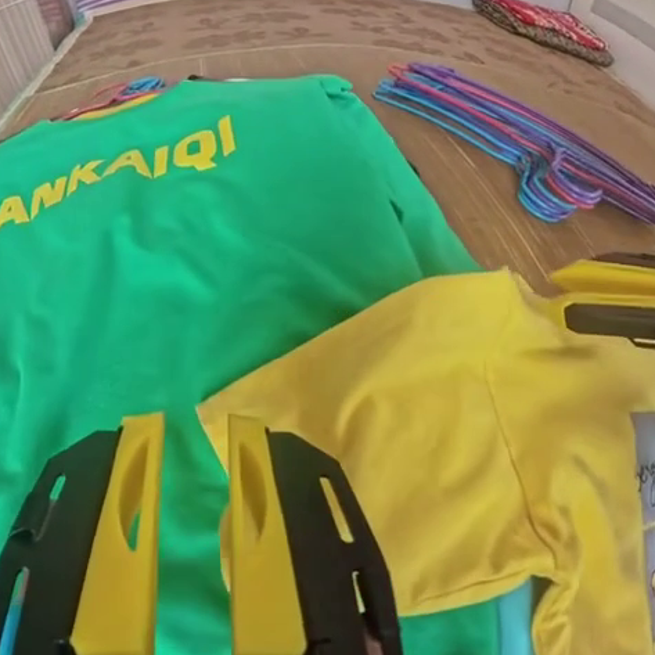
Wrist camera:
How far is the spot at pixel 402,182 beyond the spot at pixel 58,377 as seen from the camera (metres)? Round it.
0.19 m

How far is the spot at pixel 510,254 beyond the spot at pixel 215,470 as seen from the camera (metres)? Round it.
0.23 m

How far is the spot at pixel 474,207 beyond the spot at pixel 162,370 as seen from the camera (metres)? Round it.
0.25 m

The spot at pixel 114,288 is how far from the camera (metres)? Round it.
0.30 m

